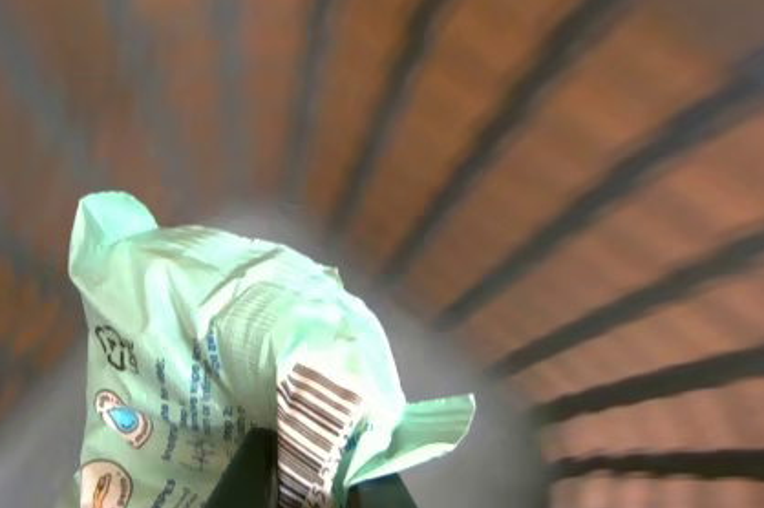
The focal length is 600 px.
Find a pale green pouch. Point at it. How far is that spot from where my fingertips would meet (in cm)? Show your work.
Where the fingertips would meet: pixel (303, 463), depth ≈ 9.5 cm
Pale green pouch: pixel (236, 344), depth ≈ 8.3 cm
Ahead = object depth - fingertip depth = 8.3 - 9.5 = -1.2 cm
Right of the fingertips ≈ -0.9 cm
Down from the fingertips ≈ -2.1 cm
Distance = √(ahead² + right² + down²) = √((-1.2)² + (-0.9)² + (-2.1)²) = 2.6 cm
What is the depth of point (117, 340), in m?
0.089
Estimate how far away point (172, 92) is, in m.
0.249
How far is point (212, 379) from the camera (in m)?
0.085
